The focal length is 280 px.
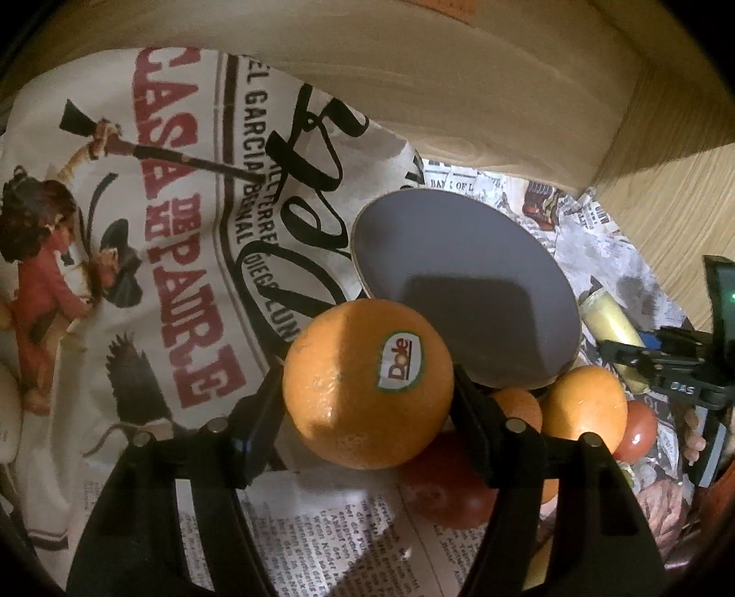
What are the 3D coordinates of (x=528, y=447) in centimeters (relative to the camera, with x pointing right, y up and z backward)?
(4.4, -4.1, -5.9)

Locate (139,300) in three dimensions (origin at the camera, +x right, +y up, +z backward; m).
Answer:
(-0.147, -0.003, -0.138)

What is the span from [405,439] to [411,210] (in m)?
0.193

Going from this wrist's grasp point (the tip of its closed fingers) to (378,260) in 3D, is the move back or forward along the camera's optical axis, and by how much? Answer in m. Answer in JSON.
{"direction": "forward", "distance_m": 0.052}

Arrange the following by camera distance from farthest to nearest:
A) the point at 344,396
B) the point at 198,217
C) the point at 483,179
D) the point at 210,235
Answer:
1. the point at 483,179
2. the point at 210,235
3. the point at 198,217
4. the point at 344,396

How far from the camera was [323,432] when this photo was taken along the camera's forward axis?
3.24 inches

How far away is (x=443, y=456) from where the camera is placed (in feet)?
0.309

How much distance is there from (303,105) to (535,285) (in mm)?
226

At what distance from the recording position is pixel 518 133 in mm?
273

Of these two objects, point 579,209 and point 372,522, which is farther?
point 579,209

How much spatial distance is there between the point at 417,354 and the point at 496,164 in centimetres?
32.5

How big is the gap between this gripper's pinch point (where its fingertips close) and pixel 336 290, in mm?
62

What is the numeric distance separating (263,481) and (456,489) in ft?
0.269

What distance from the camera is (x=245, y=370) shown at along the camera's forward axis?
132 mm

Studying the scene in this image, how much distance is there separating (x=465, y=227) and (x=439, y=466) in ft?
0.674

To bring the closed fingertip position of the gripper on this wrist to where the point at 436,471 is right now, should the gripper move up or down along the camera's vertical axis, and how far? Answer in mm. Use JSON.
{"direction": "down", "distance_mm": 32}

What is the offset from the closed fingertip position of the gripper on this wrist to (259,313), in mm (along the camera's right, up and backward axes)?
(-62, 25, -23)

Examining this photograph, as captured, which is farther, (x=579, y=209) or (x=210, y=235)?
(x=579, y=209)

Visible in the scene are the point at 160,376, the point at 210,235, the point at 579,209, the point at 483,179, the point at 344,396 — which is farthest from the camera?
the point at 579,209

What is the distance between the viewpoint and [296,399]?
8.8cm

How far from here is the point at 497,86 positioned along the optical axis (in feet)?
0.728

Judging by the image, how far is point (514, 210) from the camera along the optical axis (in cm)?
33.3

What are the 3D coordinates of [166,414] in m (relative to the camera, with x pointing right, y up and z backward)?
(-0.099, -0.058, -0.104)

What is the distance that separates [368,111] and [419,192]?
0.099m

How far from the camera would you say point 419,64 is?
20.0 centimetres

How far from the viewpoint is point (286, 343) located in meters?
0.148

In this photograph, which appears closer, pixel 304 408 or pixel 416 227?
pixel 304 408
